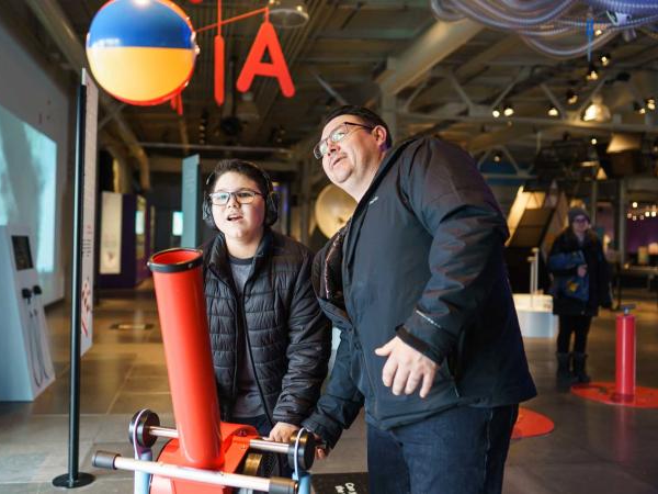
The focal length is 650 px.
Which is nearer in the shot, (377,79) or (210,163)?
(377,79)

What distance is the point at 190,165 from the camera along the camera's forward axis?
7.49 meters

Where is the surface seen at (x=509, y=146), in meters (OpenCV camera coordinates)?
(5.78, -3.23, 21.15)

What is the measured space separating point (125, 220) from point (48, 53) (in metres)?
6.29

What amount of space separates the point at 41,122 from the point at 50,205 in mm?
1357

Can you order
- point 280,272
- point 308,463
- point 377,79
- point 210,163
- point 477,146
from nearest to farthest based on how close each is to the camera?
point 308,463 < point 280,272 < point 377,79 < point 477,146 < point 210,163

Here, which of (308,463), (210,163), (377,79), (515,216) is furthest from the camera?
(210,163)

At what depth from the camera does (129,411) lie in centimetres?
455

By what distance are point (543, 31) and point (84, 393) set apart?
4.94 meters

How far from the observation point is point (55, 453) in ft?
11.8

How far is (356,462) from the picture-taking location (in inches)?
141

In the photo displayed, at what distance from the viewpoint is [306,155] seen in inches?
772

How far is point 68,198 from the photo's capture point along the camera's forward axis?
38.8 ft

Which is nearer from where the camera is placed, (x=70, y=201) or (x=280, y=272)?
(x=280, y=272)

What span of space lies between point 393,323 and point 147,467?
576 mm

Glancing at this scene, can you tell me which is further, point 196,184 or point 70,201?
point 70,201

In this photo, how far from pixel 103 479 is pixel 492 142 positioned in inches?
602

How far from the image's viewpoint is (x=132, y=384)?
541 centimetres

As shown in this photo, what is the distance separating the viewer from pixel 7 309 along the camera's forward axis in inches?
182

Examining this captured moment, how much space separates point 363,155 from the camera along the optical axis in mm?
1608

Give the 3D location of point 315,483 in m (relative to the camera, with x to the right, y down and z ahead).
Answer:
(-0.07, 1.17, 3.19)

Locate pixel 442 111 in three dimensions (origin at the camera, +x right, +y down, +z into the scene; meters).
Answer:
(2.74, -3.29, 15.89)

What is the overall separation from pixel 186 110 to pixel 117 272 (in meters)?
4.38
